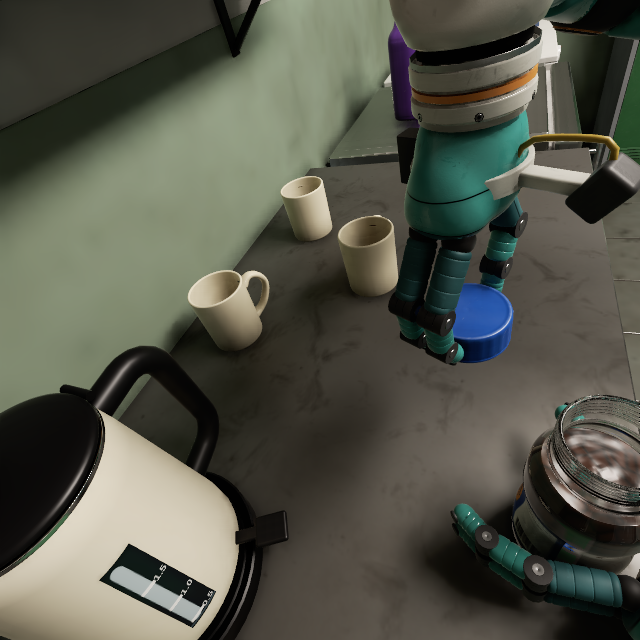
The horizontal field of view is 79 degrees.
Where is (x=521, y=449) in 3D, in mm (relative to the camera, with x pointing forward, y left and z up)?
(385, -199, -128)

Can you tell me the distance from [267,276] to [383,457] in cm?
39.7

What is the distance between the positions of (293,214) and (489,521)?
0.56m

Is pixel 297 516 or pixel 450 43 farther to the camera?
pixel 297 516

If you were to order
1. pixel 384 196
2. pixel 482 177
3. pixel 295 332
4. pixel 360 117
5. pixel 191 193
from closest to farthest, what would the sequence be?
pixel 482 177
pixel 295 332
pixel 191 193
pixel 384 196
pixel 360 117

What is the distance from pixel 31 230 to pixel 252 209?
0.42m

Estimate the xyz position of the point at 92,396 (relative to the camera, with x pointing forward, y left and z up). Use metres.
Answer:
(0.269, 0.157, -0.053)

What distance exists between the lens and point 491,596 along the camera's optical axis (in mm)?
311

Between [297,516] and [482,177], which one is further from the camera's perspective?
[297,516]

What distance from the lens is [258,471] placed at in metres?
0.43

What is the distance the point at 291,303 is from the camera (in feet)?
2.06

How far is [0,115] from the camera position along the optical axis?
1.263 feet

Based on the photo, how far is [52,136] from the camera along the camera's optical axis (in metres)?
0.43

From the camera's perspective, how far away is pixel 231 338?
0.56m

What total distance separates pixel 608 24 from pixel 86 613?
0.60m

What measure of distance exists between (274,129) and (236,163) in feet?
0.55

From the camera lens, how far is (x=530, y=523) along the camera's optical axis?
0.29 meters

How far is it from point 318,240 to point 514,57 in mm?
586

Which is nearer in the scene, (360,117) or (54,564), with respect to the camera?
(54,564)

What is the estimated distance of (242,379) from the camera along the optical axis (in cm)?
53.7

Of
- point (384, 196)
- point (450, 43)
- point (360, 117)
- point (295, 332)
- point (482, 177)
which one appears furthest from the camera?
point (360, 117)

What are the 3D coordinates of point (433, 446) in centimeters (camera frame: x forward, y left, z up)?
(40.8, -11.9, -13.2)

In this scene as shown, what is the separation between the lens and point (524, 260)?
0.57 meters
